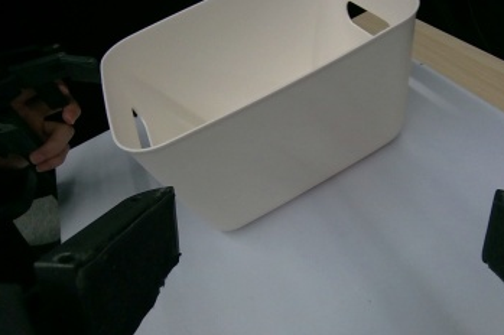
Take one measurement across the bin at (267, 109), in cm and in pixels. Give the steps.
True size ≈ 26.5 cm
Edge pixels: (107, 115), (403, 115)
Size in pixels = 403 − 107 = 296 px
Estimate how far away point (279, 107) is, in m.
0.228
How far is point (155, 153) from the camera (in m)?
0.208
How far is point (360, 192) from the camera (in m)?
0.325
